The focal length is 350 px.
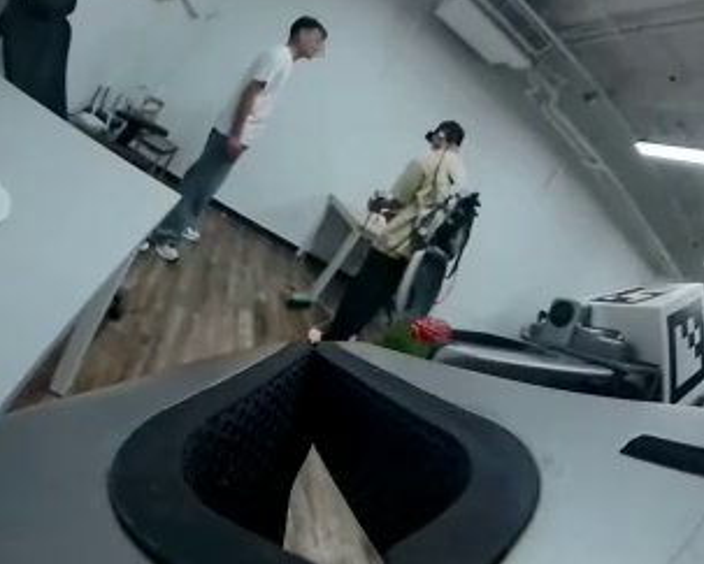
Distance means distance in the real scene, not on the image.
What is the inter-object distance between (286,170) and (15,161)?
9.533 feet

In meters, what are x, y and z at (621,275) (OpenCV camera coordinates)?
(4.195, 0.124, 5.017)

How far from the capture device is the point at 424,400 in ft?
0.277

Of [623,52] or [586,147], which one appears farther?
[586,147]

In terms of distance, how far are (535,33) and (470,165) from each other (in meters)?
1.491

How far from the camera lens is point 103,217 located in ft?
1.584

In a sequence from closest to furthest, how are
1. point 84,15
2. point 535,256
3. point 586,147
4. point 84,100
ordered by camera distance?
point 84,15
point 84,100
point 586,147
point 535,256

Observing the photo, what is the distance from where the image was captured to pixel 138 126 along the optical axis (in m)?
1.209

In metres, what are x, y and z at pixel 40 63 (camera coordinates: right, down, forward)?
(-1.046, -0.662, 0.741)

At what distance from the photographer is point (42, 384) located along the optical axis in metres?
0.870

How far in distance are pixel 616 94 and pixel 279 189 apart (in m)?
3.798

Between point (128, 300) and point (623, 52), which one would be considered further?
point (623, 52)

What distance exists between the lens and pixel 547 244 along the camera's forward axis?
168.95 inches

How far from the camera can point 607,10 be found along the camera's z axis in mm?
2002

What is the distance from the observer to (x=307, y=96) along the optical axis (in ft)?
9.429

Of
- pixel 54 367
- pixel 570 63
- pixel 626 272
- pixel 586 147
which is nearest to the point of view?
pixel 54 367

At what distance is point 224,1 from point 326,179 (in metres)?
1.964

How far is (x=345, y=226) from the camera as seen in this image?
140.54 inches

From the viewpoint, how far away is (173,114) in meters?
2.623

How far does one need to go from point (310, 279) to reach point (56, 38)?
107.00 inches

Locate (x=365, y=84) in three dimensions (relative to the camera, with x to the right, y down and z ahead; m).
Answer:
(0.172, -1.838, 2.955)

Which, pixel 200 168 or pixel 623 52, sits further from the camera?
pixel 623 52

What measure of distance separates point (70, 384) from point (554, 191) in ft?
15.595
